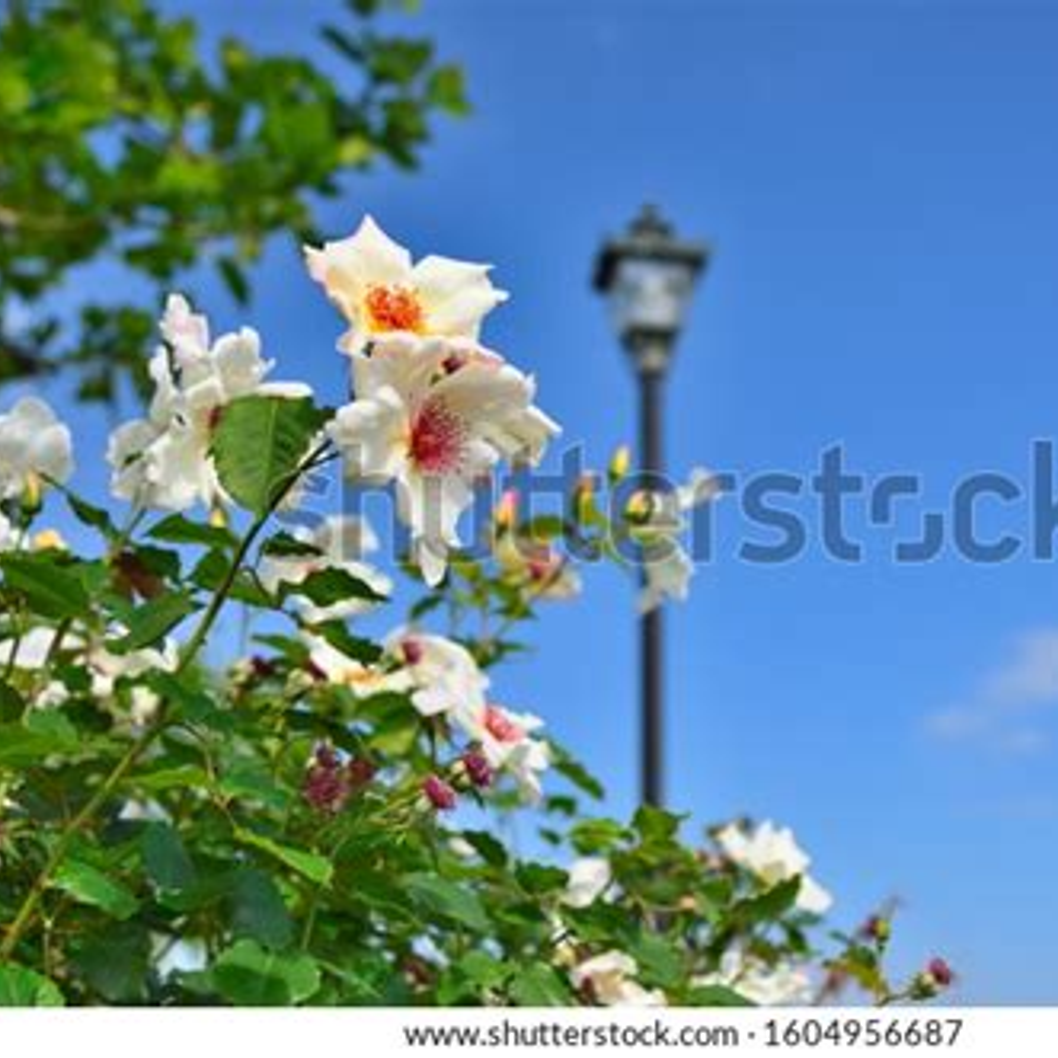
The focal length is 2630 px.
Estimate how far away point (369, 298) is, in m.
1.123
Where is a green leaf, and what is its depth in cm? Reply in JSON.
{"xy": [263, 445], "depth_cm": 107.1}
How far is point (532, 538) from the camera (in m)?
1.535
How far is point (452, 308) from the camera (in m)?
1.126
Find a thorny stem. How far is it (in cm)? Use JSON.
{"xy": [135, 746], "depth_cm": 110.8}
